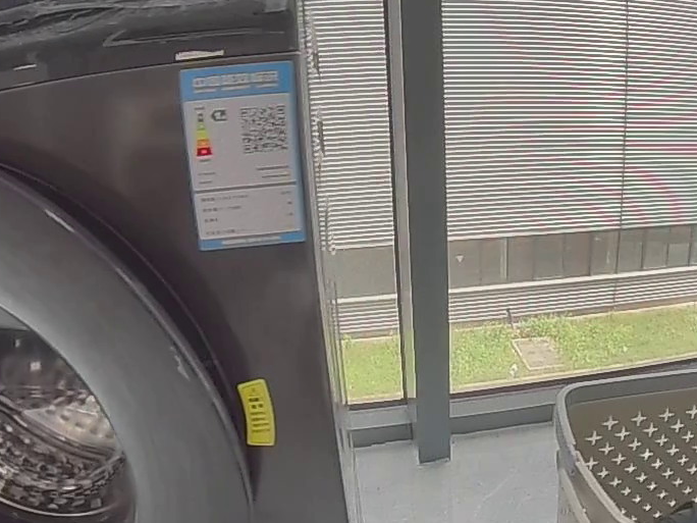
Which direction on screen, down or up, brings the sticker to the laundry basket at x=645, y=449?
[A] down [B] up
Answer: A
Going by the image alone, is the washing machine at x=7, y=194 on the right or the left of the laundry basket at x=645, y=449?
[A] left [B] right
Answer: A
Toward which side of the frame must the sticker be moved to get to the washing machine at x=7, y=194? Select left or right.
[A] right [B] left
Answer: B
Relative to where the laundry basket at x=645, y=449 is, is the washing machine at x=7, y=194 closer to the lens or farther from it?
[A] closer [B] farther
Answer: A
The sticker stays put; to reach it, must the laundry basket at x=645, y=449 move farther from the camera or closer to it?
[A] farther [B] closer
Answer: B
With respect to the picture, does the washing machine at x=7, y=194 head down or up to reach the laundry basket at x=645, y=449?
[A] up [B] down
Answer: B
